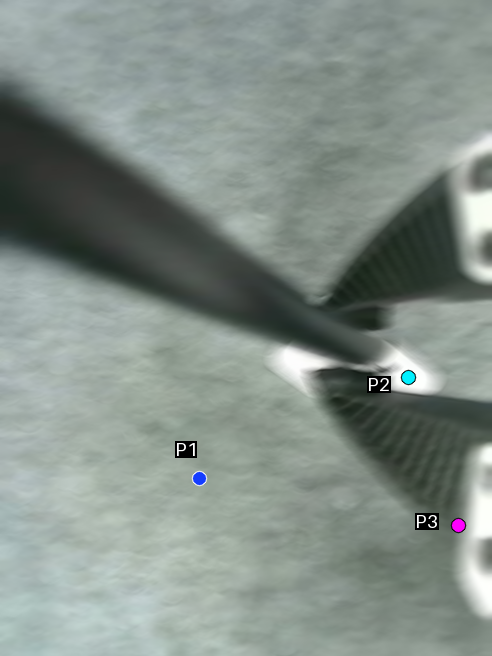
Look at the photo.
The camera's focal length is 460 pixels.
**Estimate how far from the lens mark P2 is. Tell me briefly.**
Its depth is about 15.8 cm.

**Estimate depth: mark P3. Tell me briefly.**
Roughly 8.1 cm.

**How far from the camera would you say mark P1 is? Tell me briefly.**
16.7 cm or so.

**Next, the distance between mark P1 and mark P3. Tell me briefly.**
That's roughly 10.3 cm.

